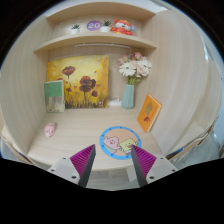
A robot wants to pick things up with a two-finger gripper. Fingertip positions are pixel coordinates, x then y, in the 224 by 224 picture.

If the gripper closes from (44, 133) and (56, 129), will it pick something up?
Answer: Yes

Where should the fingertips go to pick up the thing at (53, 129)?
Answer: [[44, 132], [56, 127]]

